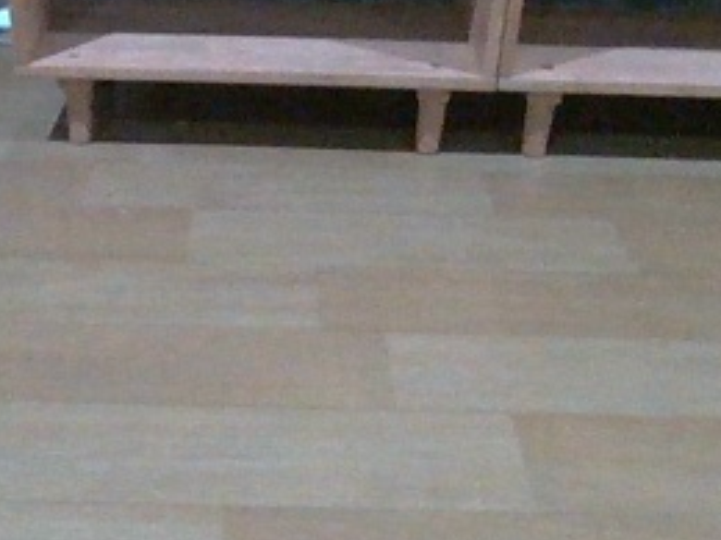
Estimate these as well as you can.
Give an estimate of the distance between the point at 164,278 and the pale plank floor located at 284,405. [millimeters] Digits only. 238
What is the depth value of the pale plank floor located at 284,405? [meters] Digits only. 0.961
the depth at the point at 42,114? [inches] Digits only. 58.0
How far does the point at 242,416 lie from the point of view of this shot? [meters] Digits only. 0.941
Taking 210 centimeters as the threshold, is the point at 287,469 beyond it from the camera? Nope
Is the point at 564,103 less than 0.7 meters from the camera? Nope
